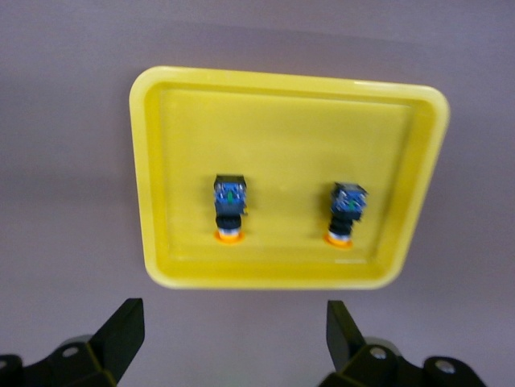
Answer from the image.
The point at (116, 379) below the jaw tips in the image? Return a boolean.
True
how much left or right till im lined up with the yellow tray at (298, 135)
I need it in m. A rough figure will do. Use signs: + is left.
-0.06
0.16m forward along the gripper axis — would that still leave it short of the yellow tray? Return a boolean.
True
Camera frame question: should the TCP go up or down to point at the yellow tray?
up
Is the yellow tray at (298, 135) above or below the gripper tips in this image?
Above
